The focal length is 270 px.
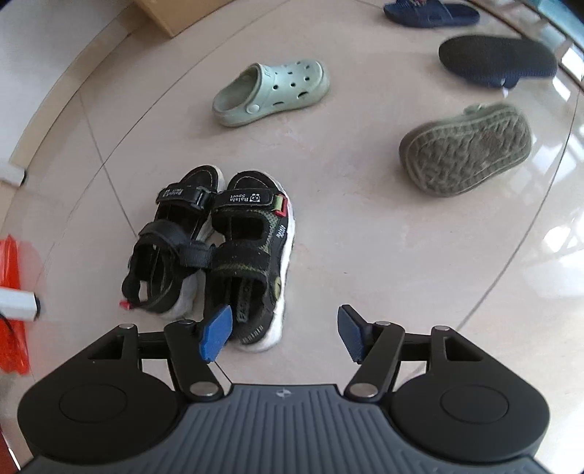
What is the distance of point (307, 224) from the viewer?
0.970ft

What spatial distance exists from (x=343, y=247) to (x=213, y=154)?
0.220 m

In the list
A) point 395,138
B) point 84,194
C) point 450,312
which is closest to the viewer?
point 450,312

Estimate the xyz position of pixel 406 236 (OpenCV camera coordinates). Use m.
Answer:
(0.126, -0.009, 0.260)

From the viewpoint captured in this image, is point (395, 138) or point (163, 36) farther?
point (163, 36)

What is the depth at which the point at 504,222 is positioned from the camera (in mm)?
234

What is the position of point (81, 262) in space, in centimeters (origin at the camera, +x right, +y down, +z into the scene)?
(-40.5, 3.6, 43.2)

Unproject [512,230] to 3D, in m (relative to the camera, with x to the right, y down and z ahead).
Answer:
(0.262, -0.016, 0.230)

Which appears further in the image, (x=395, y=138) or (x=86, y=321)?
(x=86, y=321)

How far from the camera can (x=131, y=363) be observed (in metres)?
0.062

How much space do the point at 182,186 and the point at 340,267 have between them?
0.195m

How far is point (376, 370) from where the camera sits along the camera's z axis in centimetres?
6.4

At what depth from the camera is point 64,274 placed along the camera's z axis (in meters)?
0.449

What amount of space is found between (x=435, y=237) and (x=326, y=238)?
117 mm

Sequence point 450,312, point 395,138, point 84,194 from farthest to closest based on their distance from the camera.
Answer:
point 84,194 → point 395,138 → point 450,312

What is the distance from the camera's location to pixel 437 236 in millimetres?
250

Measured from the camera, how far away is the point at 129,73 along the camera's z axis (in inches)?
21.11

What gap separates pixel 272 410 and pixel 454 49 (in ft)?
1.492

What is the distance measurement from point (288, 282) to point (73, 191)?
570 millimetres

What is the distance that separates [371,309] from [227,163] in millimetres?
253

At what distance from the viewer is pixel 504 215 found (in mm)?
236

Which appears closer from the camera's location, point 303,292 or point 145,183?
point 303,292

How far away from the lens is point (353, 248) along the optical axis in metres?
0.274
